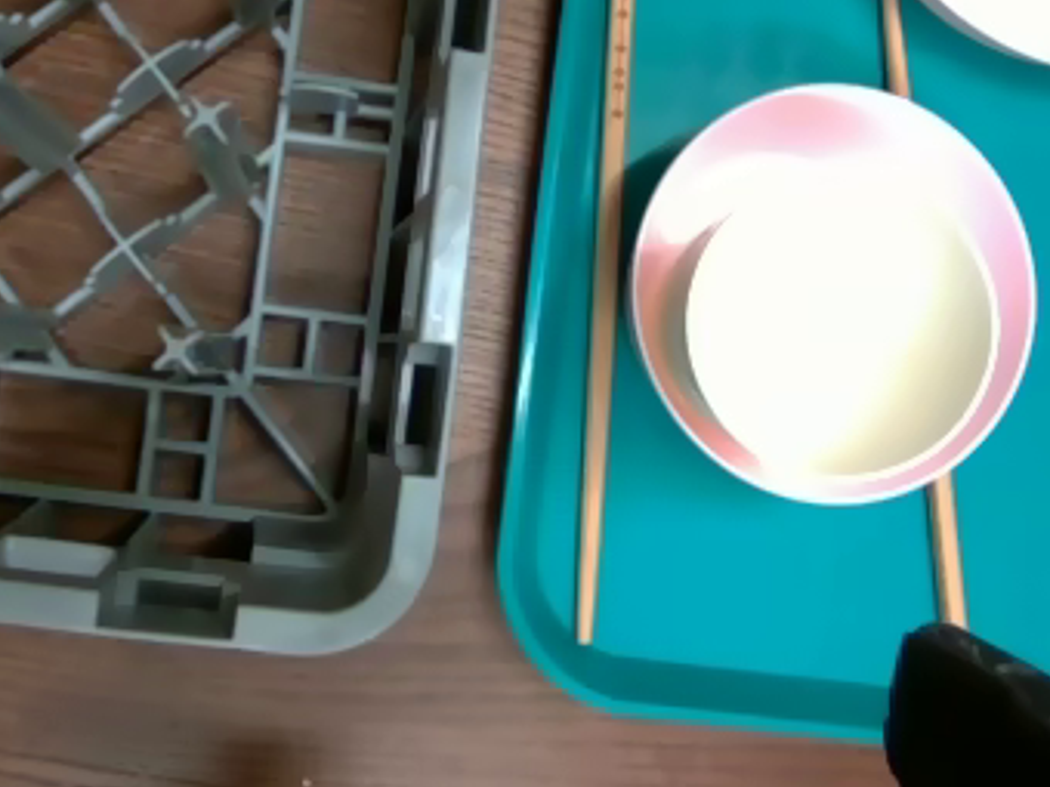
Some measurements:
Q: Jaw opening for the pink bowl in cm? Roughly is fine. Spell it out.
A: Eleven centimetres.
